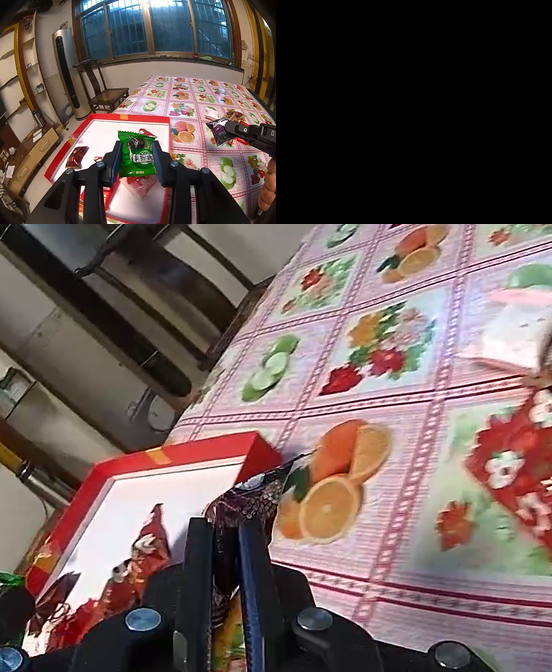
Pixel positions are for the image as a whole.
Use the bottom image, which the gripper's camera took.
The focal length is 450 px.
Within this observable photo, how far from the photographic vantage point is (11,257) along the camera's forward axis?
1.524 m

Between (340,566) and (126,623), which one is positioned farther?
(340,566)

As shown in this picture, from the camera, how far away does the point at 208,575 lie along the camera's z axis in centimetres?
9.7

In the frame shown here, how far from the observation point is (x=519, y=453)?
0.605 ft

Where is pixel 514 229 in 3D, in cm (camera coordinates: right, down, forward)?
(18.8, -15.8, 27.7)

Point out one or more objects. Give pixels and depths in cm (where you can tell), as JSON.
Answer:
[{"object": "dark purple snack packet", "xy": [249, 493]}, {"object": "fruit-patterned tablecloth", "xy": [515, 609], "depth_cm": 14.4}]

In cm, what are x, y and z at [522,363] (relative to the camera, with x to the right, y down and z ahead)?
(13.3, -4.2, 21.0)

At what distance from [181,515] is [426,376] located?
18.7cm

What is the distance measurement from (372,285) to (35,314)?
6.549 ft

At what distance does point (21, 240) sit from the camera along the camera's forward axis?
146.5cm

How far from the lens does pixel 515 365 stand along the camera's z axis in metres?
0.214

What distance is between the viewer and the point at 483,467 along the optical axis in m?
0.194

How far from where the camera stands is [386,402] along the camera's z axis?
0.270m

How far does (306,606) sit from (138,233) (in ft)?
4.998

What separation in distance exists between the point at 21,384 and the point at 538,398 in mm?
2059

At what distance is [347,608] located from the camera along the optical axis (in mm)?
195

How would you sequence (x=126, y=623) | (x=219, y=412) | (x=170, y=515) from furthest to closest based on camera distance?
1. (x=219, y=412)
2. (x=170, y=515)
3. (x=126, y=623)

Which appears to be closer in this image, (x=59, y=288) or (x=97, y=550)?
(x=97, y=550)
